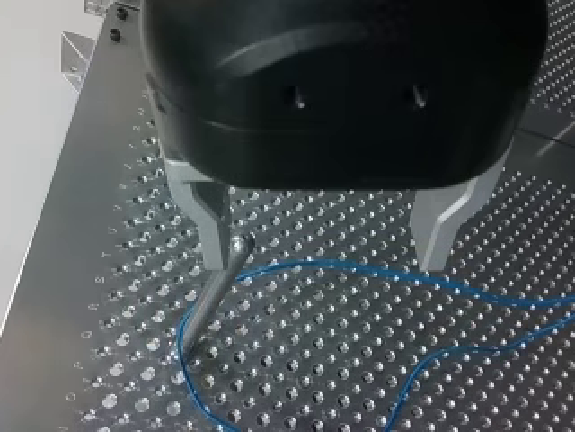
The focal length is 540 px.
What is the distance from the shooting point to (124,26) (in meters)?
0.51

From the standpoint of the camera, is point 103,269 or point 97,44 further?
point 97,44

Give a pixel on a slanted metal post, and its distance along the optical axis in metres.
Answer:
(212, 297), 0.288 metres

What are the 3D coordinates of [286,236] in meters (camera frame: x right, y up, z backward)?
(-0.001, -0.017, -0.452)

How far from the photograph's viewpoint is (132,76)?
48.1 centimetres

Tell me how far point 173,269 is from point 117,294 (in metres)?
0.04

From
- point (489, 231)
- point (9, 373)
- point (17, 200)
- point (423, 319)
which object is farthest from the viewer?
point (489, 231)

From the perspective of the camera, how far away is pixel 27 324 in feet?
1.14

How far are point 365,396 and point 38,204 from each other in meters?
0.28

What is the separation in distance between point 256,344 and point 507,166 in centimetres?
36.1

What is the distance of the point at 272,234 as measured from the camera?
0.45 m

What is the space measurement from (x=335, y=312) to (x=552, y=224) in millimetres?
286

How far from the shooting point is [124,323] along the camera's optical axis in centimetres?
36.8

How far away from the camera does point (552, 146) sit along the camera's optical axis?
642mm

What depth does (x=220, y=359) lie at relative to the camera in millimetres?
378

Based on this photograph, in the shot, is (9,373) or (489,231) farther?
(489,231)

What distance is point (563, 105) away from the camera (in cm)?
69.6

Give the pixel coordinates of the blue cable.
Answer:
[362, 270]

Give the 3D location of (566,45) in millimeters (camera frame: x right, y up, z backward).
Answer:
(390, 237, -777)
